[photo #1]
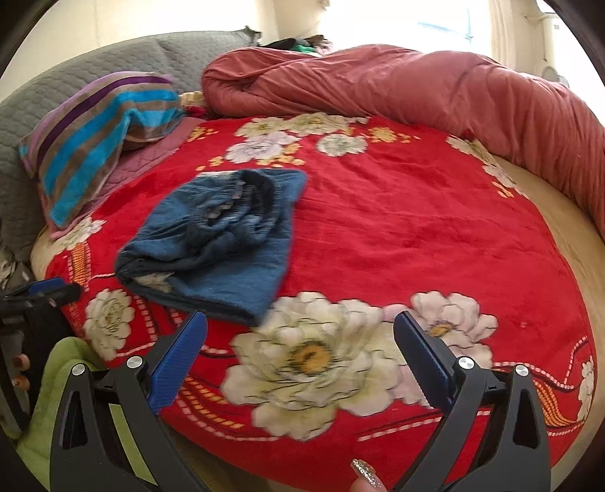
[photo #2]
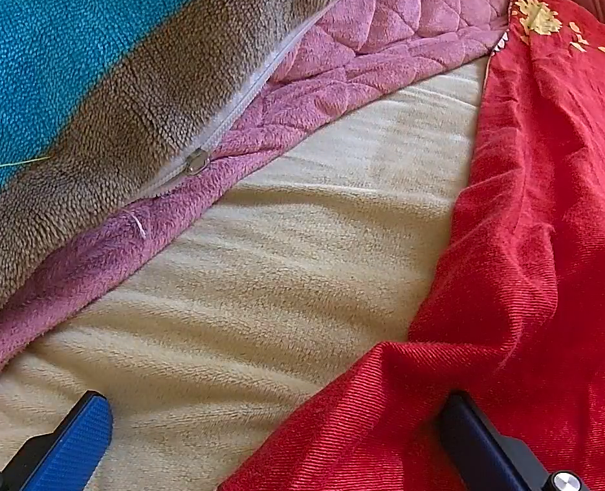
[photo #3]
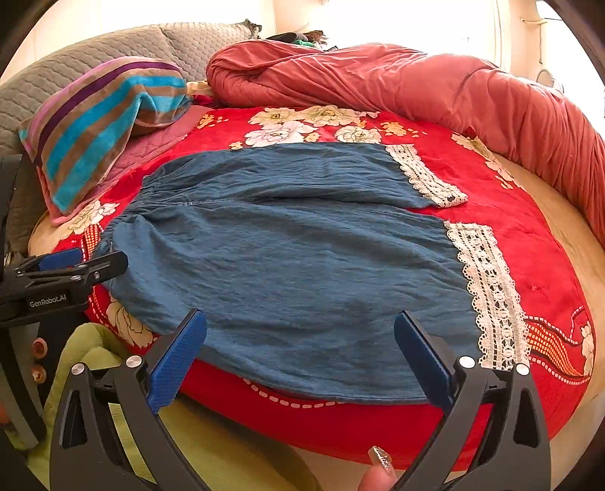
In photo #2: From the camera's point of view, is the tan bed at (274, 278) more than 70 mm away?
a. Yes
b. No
a.
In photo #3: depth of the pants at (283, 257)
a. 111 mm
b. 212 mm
b.
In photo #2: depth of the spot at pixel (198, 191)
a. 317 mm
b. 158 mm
b.
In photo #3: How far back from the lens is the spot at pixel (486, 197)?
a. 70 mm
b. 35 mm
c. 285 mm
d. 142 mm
c.
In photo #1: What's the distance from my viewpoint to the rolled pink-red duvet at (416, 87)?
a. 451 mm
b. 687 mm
a.
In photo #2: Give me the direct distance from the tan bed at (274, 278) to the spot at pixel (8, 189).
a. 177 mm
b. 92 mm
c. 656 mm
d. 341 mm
b.
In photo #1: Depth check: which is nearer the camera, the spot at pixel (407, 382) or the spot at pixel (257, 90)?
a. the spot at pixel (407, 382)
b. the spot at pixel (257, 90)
a.
